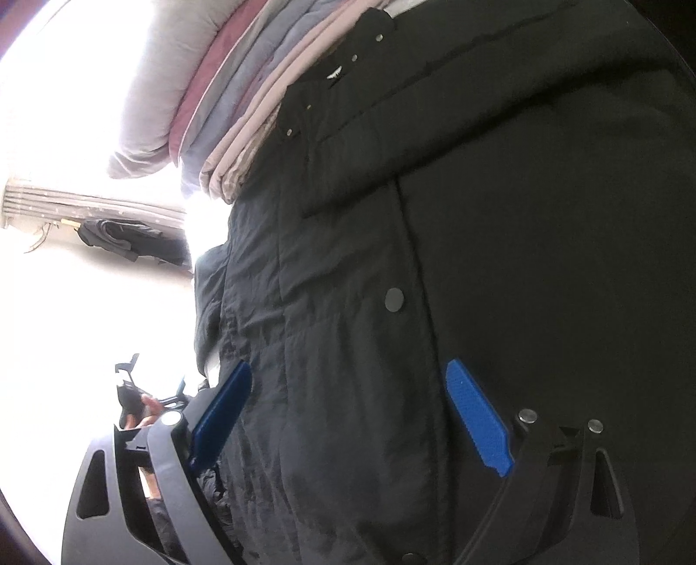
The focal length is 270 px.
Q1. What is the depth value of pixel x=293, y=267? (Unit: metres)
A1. 0.266

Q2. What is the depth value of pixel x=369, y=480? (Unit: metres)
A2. 0.148

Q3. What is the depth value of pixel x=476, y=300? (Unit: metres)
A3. 0.125

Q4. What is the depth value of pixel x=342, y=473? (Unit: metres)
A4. 0.166

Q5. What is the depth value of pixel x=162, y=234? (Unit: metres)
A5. 1.588

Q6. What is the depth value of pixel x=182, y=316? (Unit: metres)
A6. 1.608

